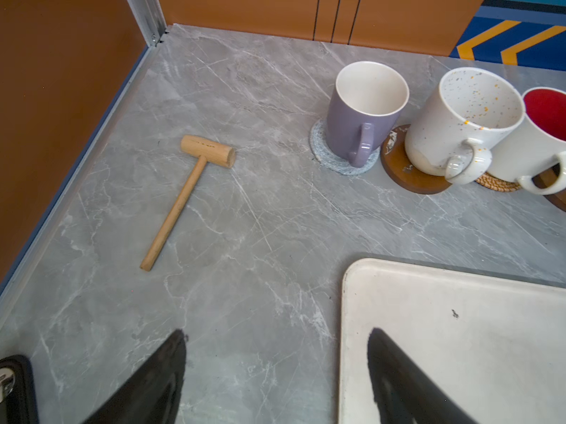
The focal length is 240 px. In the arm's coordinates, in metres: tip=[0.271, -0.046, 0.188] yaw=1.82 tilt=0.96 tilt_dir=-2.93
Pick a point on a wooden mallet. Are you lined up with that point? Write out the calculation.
Wooden mallet: at (212, 152)
Where the gripper would land if lowered straight down: (272, 342)
Offset right in the image ≈ -0.083 m
Offset up in the image ≈ 0.214 m
Image right, in the arm's axes = (cos(yaw), sin(yaw)) = (cos(1.82), sin(1.82)) = (-0.247, 0.969)
Image up, in the arm's axes = (-sin(yaw), cos(yaw)) = (-0.969, -0.247)
Move = offset right · image right + offset up · image up = -0.083 · (-0.247, 0.969) + 0.214 · (-0.969, -0.247) = (-0.187, -0.133) m
Goal = tip + move = (0.271, -0.046) + (-0.187, -0.133) = (0.084, -0.179) m
Length of the move = √((-0.187)² + (-0.133)²) = 0.229 m
Lined up (within 0.02 m)? 0.229 ≥ 0.02, so no
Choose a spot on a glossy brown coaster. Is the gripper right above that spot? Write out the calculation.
Glossy brown coaster: at (422, 183)
Where the gripper would land if lowered straight down: (272, 342)
Offset right in the image ≈ 0.202 m
Offset up in the image ≈ 0.179 m
Image right, in the arm's axes = (cos(yaw), sin(yaw)) = (cos(1.82), sin(1.82)) = (-0.247, 0.969)
Image up, in the arm's axes = (-sin(yaw), cos(yaw)) = (-0.969, -0.247)
Move = offset right · image right + offset up · image up = 0.202 · (-0.247, 0.969) + 0.179 · (-0.969, -0.247) = (-0.223, 0.152) m
Goal = tip + move = (0.271, -0.046) + (-0.223, 0.152) = (0.048, 0.106) m
Length of the move = √((-0.223)² + 0.152²) = 0.270 m
Lined up (within 0.02 m)? 0.270 ≥ 0.02, so no
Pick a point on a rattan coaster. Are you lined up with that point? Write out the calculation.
Rattan coaster: at (488, 181)
Where the gripper would land if lowered straight down: (272, 342)
Offset right in the image ≈ 0.303 m
Offset up in the image ≈ 0.185 m
Image right, in the arm's axes = (cos(yaw), sin(yaw)) = (cos(1.82), sin(1.82)) = (-0.247, 0.969)
Image up, in the arm's axes = (-sin(yaw), cos(yaw)) = (-0.969, -0.247)
Move = offset right · image right + offset up · image up = 0.303 · (-0.247, 0.969) + 0.185 · (-0.969, -0.247) = (-0.254, 0.248) m
Goal = tip + move = (0.271, -0.046) + (-0.254, 0.248) = (0.017, 0.202) m
Length of the move = √((-0.254)² + 0.248²) = 0.355 m
Lined up (within 0.02 m)? 0.355 ≥ 0.02, so no
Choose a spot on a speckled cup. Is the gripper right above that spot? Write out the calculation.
Speckled cup: at (471, 112)
Where the gripper would land if lowered straight down: (272, 342)
Offset right in the image ≈ 0.256 m
Offset up in the image ≈ 0.245 m
Image right, in the arm's axes = (cos(yaw), sin(yaw)) = (cos(1.82), sin(1.82)) = (-0.247, 0.969)
Image up, in the arm's axes = (-sin(yaw), cos(yaw)) = (-0.969, -0.247)
Move = offset right · image right + offset up · image up = 0.256 · (-0.247, 0.969) + 0.245 · (-0.969, -0.247) = (-0.301, 0.188) m
Goal = tip + move = (0.271, -0.046) + (-0.301, 0.188) = (-0.030, 0.142) m
Length of the move = √((-0.301)² + 0.188²) = 0.355 m
Lined up (within 0.02 m)? 0.355 ≥ 0.02, so no
